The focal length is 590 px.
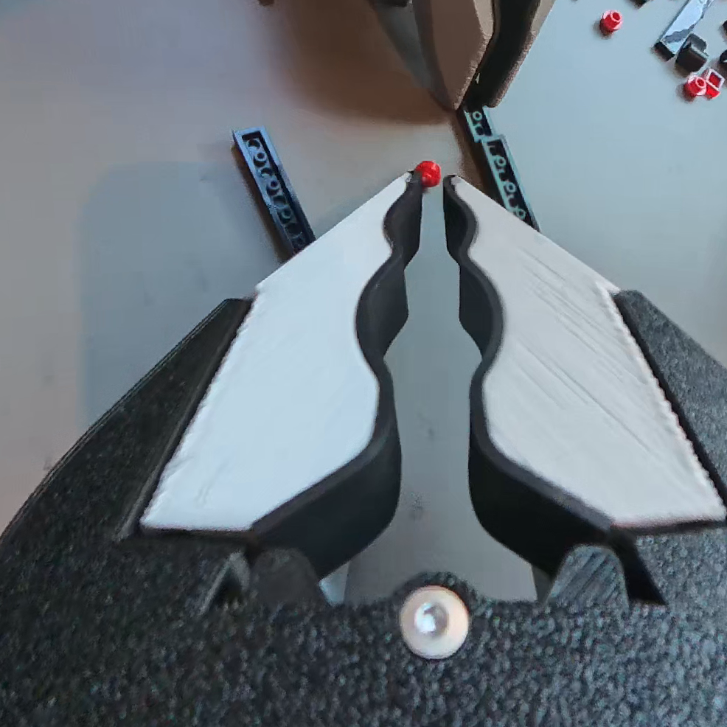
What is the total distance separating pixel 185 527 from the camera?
7.1 cm

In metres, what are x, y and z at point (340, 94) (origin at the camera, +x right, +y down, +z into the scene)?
(-0.006, -0.077, 0.156)

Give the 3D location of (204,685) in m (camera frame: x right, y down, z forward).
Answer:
(-0.012, 0.024, 0.056)

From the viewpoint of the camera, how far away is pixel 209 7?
150 mm

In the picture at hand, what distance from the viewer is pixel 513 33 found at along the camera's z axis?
5.60 inches

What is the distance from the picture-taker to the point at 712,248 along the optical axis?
0.591 ft

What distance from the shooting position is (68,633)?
0.064 m

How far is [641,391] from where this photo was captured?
0.254 feet

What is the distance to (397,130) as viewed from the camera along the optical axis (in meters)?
0.159

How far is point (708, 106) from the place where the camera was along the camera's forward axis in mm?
185

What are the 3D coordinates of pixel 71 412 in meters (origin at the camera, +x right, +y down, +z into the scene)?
(-0.060, 0.007, 0.139)

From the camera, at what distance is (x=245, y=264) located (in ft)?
0.487
